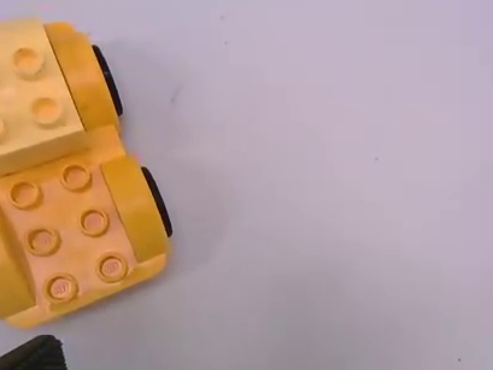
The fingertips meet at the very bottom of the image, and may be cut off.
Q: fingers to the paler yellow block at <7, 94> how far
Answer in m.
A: 0.110
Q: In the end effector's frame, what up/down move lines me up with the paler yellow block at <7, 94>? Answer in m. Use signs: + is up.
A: 0.037
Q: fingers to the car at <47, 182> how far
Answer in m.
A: 0.102
